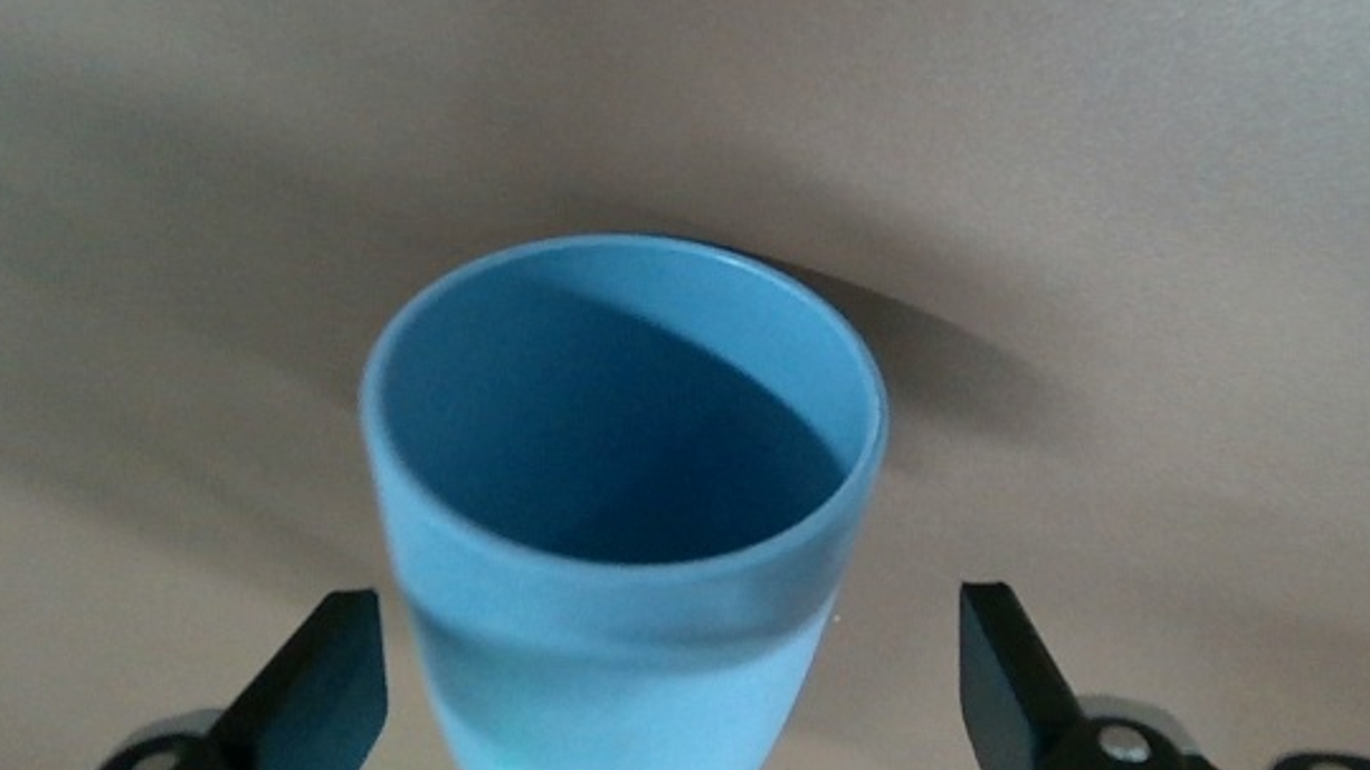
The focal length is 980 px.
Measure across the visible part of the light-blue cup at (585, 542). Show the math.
True span ≈ 6.5 cm
Edges: (388, 542), (852, 542)
Span in pixels = 852 - 388 = 464 px
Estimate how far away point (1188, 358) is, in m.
0.176
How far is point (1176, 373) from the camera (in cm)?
17.7
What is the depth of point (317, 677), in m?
0.126
